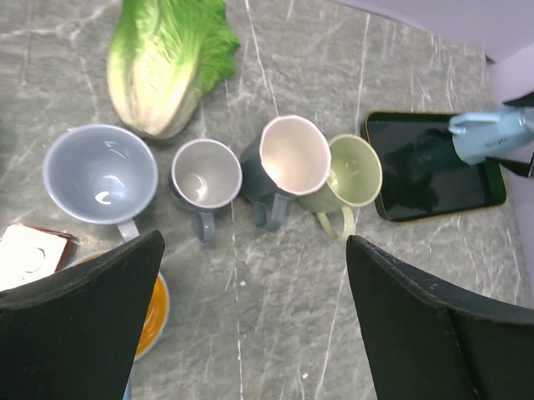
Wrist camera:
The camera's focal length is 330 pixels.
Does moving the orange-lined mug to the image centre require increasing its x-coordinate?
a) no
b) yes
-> b)
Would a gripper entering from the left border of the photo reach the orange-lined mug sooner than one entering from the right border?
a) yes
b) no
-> a)
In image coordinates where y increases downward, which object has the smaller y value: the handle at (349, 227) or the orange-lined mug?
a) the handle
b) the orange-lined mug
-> a)
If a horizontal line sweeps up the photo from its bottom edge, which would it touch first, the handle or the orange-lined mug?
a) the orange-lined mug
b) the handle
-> a)
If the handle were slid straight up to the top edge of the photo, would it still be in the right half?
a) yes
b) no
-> a)
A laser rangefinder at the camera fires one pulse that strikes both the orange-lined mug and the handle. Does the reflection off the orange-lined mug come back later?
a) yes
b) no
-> b)
